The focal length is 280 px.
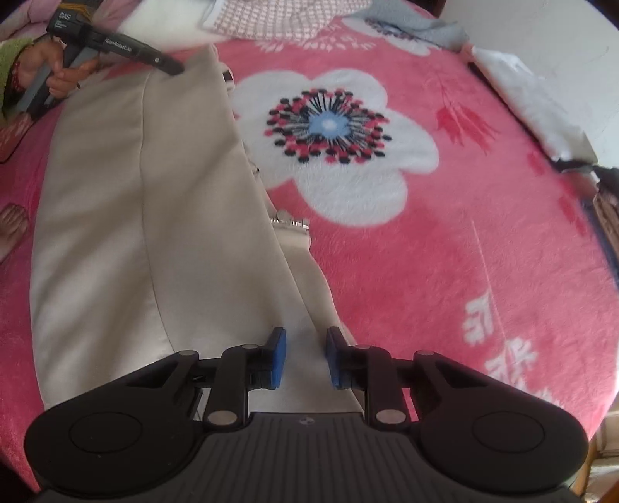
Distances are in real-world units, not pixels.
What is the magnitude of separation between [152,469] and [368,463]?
40mm

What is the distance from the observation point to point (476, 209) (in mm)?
258

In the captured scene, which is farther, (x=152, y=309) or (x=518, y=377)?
(x=518, y=377)

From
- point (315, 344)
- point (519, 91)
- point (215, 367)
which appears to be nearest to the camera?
point (215, 367)

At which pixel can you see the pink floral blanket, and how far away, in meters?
(445, 251), 0.231 meters

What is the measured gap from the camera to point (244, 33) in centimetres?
32.2

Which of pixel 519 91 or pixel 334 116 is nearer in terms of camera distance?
pixel 334 116

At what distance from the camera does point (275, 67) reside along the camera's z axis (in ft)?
1.03

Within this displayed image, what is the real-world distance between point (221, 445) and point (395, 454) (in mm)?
34

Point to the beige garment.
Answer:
(147,216)

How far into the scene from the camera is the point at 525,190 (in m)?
0.29

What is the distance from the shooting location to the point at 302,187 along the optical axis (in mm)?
243

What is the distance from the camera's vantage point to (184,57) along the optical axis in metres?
0.31

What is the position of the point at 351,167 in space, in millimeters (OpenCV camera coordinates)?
(42, -92, 258)

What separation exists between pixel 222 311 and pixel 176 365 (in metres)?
0.07

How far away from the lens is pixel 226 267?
173 millimetres

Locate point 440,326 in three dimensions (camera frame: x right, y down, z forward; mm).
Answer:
(102, 46, 201)

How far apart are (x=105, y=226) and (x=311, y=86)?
0.28 metres

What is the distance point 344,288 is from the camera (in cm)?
20.8
